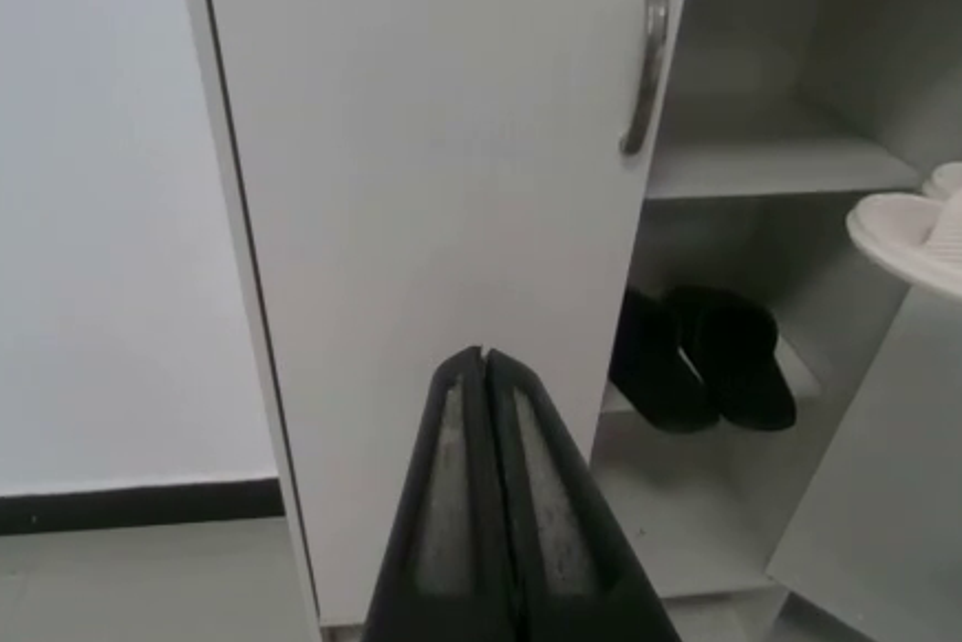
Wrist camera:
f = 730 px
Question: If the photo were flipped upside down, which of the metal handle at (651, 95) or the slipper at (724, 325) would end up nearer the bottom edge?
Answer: The metal handle.

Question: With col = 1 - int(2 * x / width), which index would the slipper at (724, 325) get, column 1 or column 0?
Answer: Column 0.

